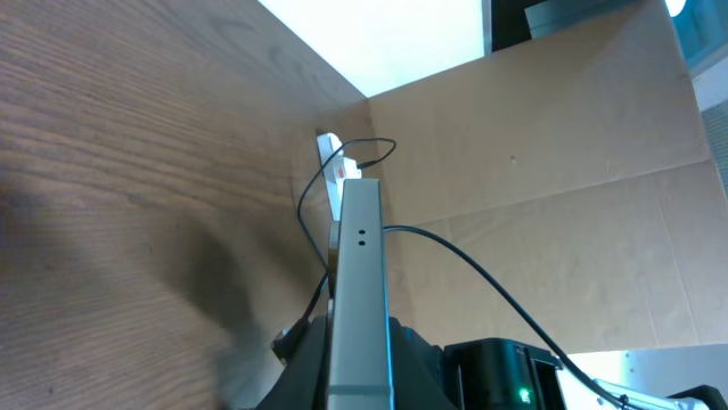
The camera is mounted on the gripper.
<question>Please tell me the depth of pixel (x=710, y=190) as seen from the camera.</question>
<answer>It's roughly 828 millimeters from the lens.</answer>
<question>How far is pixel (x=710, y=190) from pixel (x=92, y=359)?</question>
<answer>Straight line: 1141 millimeters.</answer>
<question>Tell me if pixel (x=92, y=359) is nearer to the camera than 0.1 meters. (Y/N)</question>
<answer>N</answer>
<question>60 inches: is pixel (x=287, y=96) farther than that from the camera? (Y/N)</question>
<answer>N</answer>
